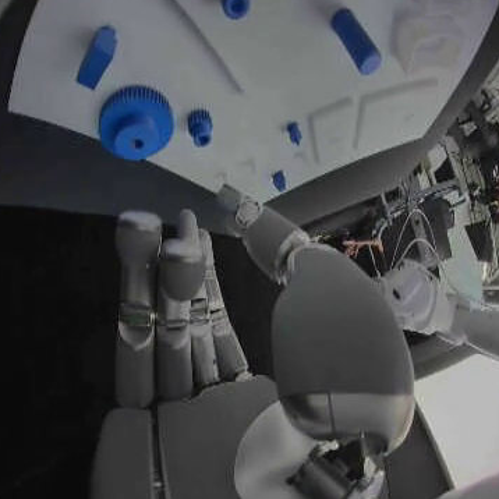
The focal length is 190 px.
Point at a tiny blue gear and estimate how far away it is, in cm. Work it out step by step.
Pixel: (200, 126)
Edge pixels: (200, 109), (200, 147)
Size in pixels = 147 - 109 = 38 px
Real size: about 2.7 cm
Depth = focal length * real size / size in pixels = 190 * 2.7 / 38 = 13.5 cm
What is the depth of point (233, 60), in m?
0.099
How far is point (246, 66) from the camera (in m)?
0.106
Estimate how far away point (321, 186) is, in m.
0.410
